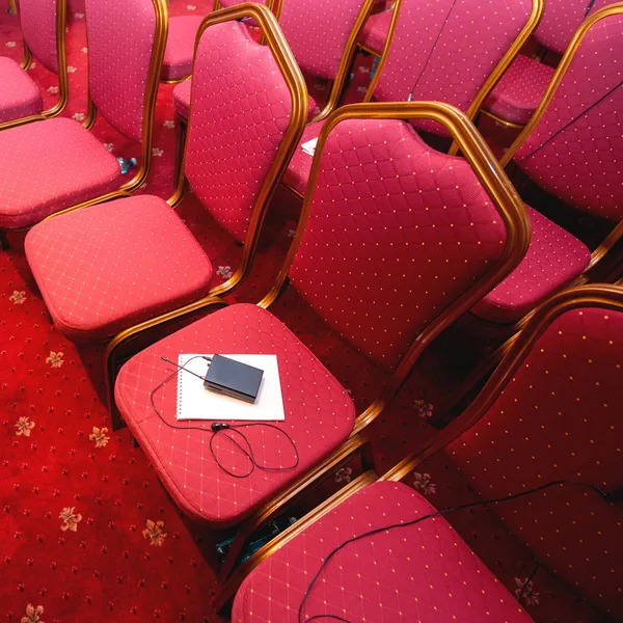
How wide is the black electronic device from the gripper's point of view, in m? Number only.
0.06

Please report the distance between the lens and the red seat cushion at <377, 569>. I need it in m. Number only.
1.23

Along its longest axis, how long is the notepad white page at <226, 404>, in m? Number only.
0.19

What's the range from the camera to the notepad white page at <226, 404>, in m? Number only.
1.37

